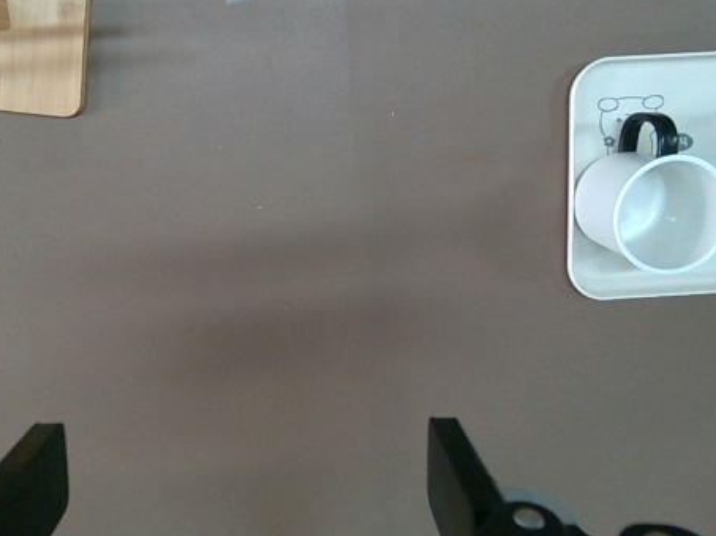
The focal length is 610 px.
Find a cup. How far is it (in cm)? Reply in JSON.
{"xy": [658, 211], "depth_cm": 55.8}
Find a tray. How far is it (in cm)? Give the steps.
Location: (707, 92)
Edge pixels: (678, 54), (678, 294)
Span in pixels = 294 - 54 = 240 px
Actual span ~ 22.0 cm
Distance = focal length * actual span / span in pixels = 610 * 22.0 / 240 = 55.9 cm
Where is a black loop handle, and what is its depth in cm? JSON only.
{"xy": [661, 124], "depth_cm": 47.8}
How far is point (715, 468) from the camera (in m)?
0.596
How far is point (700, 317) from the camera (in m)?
0.574
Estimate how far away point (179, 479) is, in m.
0.592
